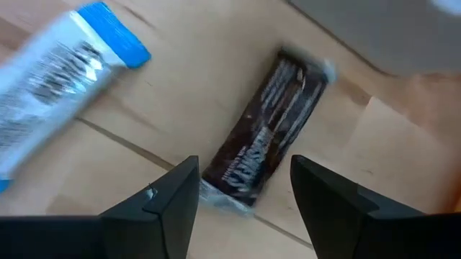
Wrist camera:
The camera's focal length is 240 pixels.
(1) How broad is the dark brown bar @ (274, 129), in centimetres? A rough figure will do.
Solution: 3 centimetres
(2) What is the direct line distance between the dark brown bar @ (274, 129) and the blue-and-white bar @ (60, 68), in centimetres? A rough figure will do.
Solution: 10 centimetres
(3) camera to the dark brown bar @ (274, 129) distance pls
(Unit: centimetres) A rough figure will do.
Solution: 11 centimetres
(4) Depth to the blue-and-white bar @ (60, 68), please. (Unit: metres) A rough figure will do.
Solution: 0.10 metres
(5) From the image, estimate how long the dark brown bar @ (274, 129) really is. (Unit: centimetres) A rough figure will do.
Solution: 9 centimetres
